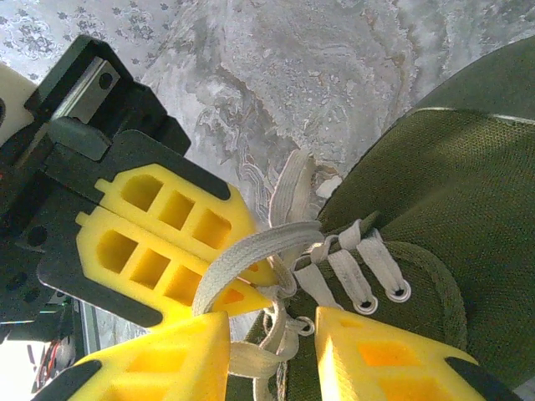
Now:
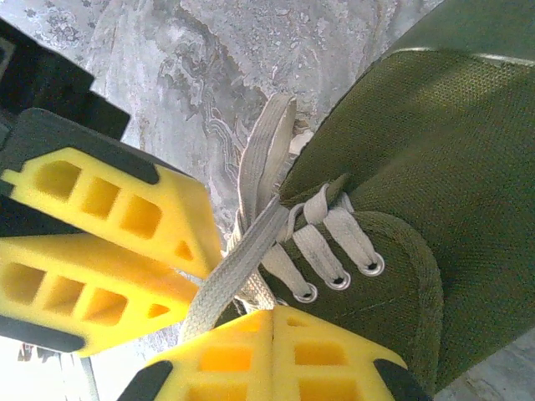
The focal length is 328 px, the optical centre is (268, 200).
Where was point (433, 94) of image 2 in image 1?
[453, 147]
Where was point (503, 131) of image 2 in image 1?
[517, 178]
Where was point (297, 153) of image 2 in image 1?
[326, 195]
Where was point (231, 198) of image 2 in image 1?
hidden
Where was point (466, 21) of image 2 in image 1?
[480, 87]
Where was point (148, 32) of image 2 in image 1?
[189, 86]
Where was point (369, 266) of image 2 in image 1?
[396, 292]
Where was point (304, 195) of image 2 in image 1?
[337, 229]
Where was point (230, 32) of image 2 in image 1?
[266, 88]
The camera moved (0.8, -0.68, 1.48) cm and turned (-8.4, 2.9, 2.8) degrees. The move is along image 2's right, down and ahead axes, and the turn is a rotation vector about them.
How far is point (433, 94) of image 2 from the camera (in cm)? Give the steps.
Same point in image 1: (453, 147)
Lens distortion: small
Corrected for the turn = (453, 147) rotated by (8.4, -2.9, -2.8) degrees = (434, 89)
Parallax in y = 89 - 94 = -5 px, too small to triangulate
Depth by eye ≈ 10.9 cm
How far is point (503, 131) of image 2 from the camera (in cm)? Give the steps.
Same point in image 1: (517, 178)
Lens distortion: small
Corrected for the turn = (517, 178) rotated by (8.4, -2.9, -2.8) degrees = (495, 119)
Parallax in y = 119 - 131 = -12 px
Pixels from centre = 119 - 200 = -81 px
Depth = (focal length * move down - pixels from centre * move ahead) / parallax = (328 * (-0.68) - (-81) * 1.48) / (-12) = (-223.04 - (-119.88)) / (-12) = -103.16 / (-12) = 8.6 cm
